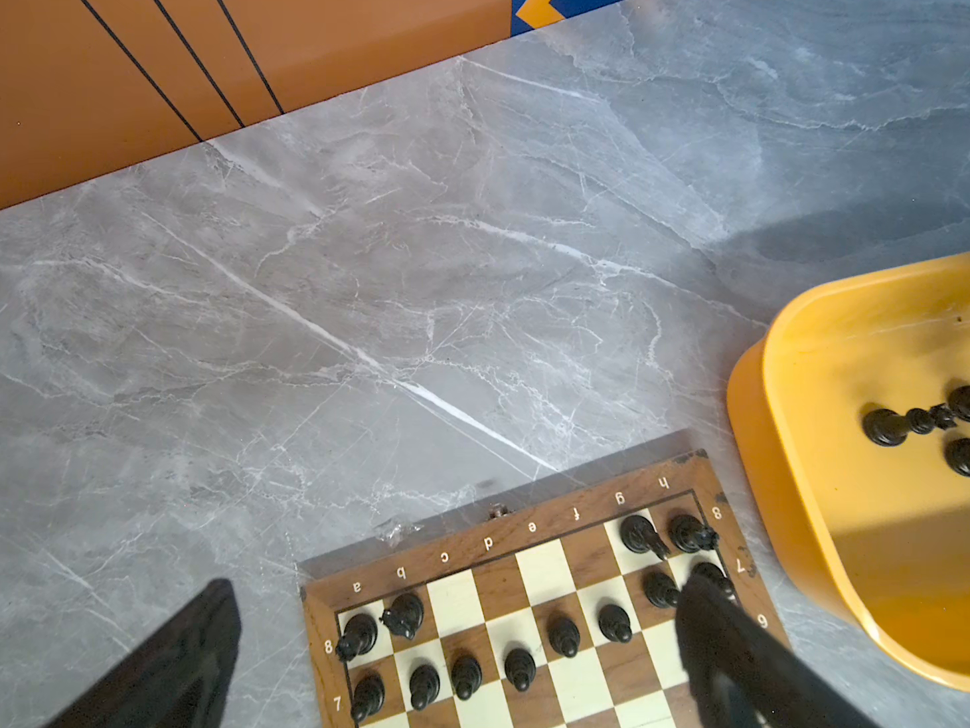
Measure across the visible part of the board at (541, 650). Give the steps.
Actual size ≈ 23.9 cm
Opposite edges: (323, 722), (762, 578)
Size in the image = √((762 - 323)² + (722 - 578)²) = 462 px
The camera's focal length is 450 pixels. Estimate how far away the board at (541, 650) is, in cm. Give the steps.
Depth = focal length · actual size / size in the image = 450 · 23.9 / 462 = 23.3 cm
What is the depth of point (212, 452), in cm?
29.1
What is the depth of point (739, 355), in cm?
27.9
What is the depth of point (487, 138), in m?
0.34
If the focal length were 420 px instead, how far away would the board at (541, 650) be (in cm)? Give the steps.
Depth = focal length · actual size / size in the image = 420 · 23.9 / 462 = 21.7 cm
